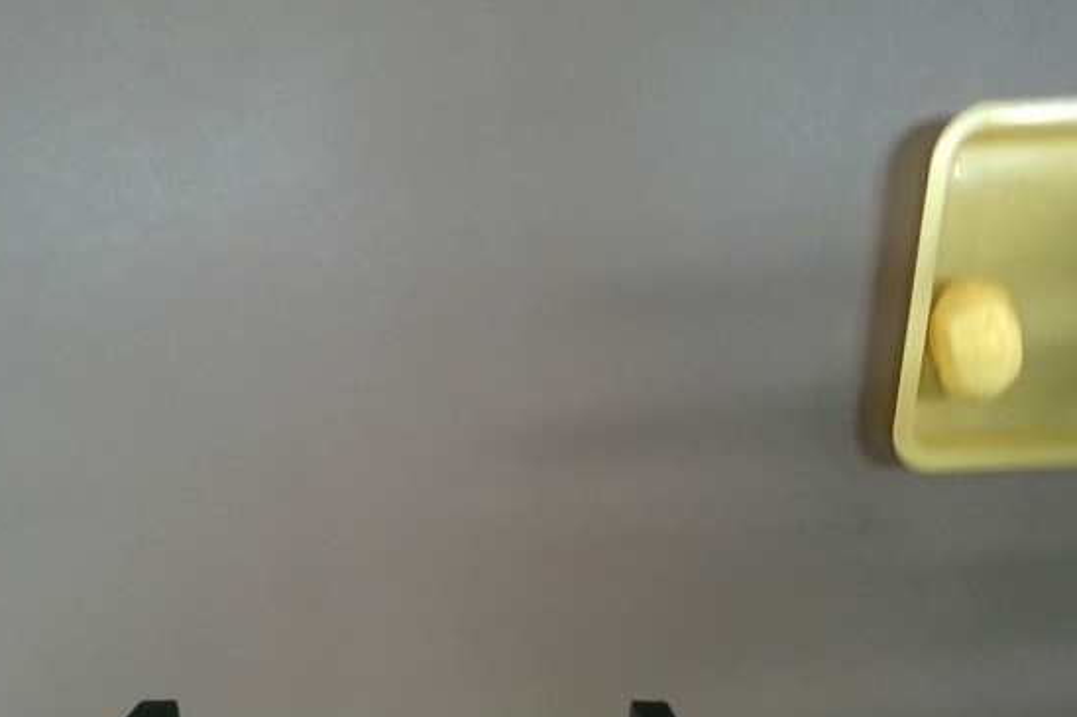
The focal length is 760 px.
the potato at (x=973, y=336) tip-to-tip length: 9.0 centimetres.
